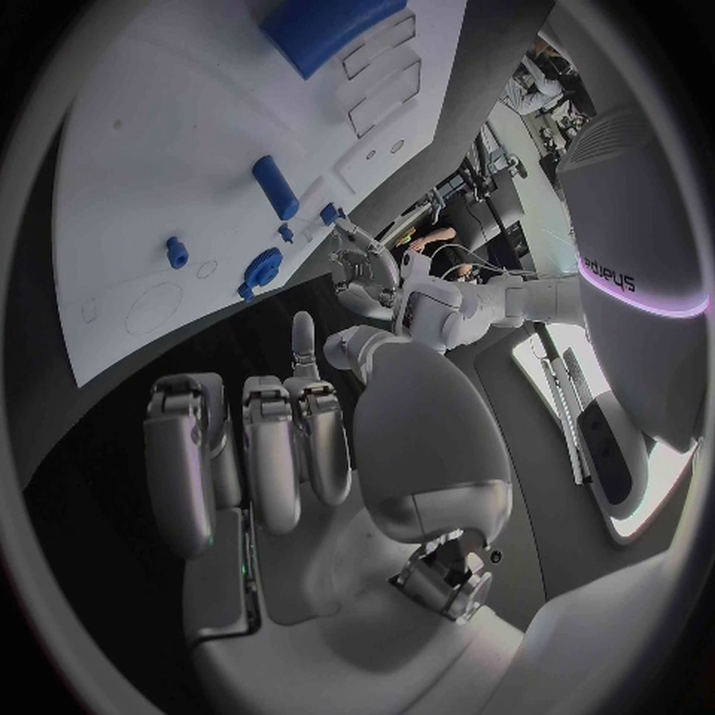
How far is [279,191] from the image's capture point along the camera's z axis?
106 millimetres

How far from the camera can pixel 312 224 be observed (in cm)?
27.3

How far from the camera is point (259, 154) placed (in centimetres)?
9.5

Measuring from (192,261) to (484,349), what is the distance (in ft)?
10.059

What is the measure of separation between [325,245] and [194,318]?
0.299m

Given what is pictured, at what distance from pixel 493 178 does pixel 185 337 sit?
195.2 centimetres

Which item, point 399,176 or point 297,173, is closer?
point 297,173

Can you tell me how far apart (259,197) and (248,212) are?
0.015m

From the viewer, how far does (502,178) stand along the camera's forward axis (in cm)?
106.2

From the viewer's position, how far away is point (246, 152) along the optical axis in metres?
0.087

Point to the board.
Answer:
(166, 142)

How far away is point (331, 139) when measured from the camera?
14.2 cm

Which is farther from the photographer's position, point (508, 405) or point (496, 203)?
point (508, 405)

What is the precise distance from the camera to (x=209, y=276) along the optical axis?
176 millimetres

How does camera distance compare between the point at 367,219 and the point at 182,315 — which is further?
the point at 367,219

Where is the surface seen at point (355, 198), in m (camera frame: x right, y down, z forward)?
(0.004, -0.213, 0.298)

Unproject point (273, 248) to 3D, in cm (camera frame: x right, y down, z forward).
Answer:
(-10.8, -11.8, 24.4)

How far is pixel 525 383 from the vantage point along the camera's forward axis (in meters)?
1.822
